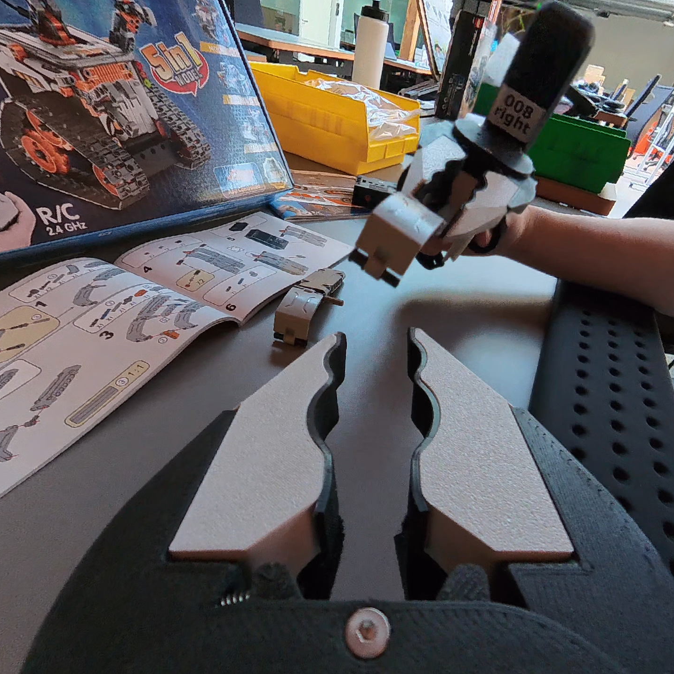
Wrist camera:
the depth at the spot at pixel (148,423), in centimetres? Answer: 21.0
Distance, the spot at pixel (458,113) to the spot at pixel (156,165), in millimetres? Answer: 1223
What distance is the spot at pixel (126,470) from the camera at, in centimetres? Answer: 18.7
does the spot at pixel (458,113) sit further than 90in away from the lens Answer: Nope
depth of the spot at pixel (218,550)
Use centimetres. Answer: 6.4
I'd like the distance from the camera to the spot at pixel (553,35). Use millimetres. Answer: 253
